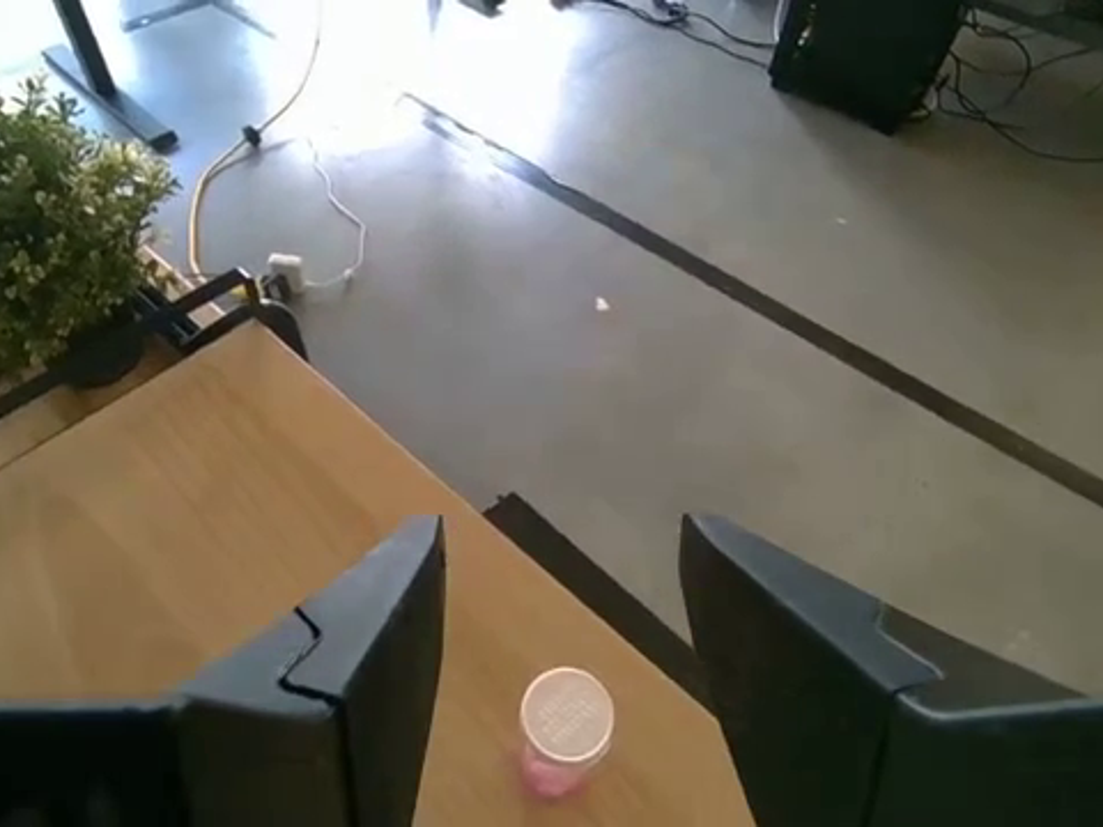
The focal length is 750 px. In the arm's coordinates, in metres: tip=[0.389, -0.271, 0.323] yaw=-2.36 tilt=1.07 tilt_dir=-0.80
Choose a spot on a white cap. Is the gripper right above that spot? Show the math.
White cap: pixel (568, 701)
Going straight down, the gripper lands at: (533, 825)
Offset right in the picture ≈ 0.008 m
Offset up in the picture ≈ 0.018 m
Picture right, in the arm's axes = (cos(yaw), sin(yaw)) = (cos(-2.36), sin(-2.36)) = (-0.710, -0.704)
Picture up, in the arm's axes = (-sin(yaw), cos(yaw)) = (0.704, -0.710)
Move = offset right × picture right + offset up × picture up = 0.008 × (-0.710, -0.704) + 0.018 × (0.704, -0.710) = (0.007, -0.018) m
New position = tip + move = (0.389, -0.271) + (0.007, -0.018) = (0.396, -0.289) m
Length of the move = √(0.007² + (-0.018)²) = 0.019 m
Lined up (within 0.02 m)? 0.019 < 0.02, so yes
